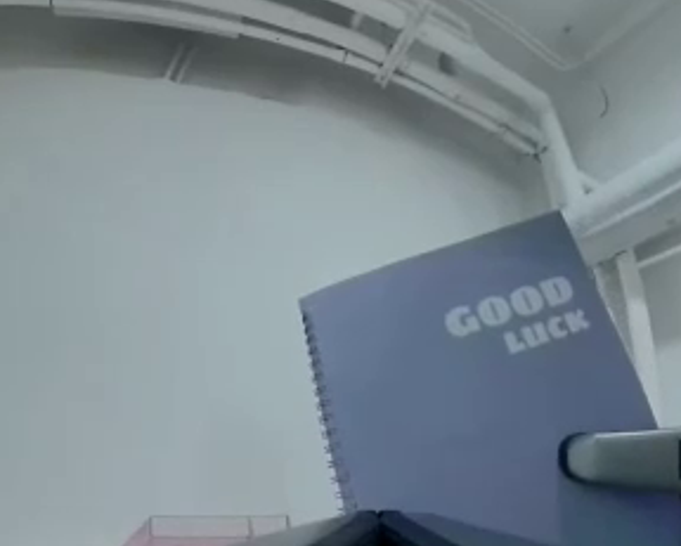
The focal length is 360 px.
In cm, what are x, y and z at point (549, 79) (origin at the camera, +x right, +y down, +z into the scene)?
(122.7, -122.5, 188.9)

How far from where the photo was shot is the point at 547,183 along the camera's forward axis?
1719 millimetres

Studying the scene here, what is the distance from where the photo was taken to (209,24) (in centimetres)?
122.6

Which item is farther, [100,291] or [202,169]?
[202,169]

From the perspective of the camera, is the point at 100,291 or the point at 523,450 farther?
the point at 100,291

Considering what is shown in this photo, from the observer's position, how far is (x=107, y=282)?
1.015 m

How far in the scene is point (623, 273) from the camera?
1295 mm

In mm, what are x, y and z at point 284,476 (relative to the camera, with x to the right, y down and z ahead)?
(-174, 594, 942)

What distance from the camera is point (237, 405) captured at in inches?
39.08

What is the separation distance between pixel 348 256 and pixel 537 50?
1.652 m

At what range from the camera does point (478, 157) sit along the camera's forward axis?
1.987 m

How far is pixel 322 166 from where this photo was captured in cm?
152.2

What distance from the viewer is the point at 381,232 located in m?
1.475

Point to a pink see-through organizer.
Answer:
[192, 542]

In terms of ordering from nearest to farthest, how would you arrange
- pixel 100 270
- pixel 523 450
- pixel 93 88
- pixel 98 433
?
pixel 523 450 < pixel 98 433 < pixel 100 270 < pixel 93 88

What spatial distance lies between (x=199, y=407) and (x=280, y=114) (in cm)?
126.2

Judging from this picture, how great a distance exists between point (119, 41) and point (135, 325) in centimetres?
143.1

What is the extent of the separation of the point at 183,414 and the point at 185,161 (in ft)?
2.974
